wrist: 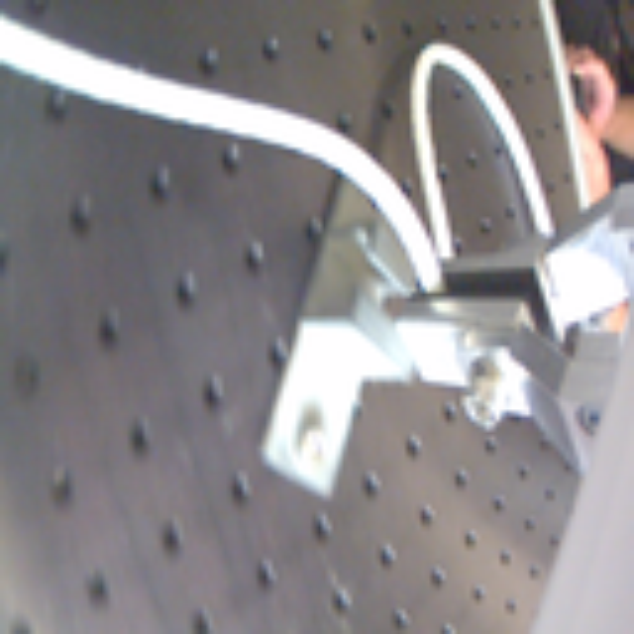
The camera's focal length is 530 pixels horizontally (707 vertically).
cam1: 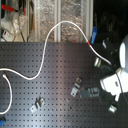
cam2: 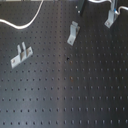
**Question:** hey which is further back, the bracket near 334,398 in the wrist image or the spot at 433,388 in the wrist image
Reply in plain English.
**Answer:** It would be the spot at 433,388 in the wrist image.

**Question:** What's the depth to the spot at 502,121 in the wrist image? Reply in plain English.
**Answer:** It's roughly 242 mm from the lens.

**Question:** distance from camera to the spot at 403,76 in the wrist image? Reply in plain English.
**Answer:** Looks like 206 mm.

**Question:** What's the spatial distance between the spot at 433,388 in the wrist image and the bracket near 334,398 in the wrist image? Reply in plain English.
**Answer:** About 55 mm apart.

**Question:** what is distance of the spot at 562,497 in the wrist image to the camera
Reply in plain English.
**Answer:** Roughly 284 mm from the viewpoint.

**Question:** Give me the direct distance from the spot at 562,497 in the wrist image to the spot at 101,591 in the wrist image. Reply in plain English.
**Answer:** About 258 mm apart.

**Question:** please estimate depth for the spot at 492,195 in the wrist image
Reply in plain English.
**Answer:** Close to 241 mm.

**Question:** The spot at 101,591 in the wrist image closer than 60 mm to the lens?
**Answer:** No.

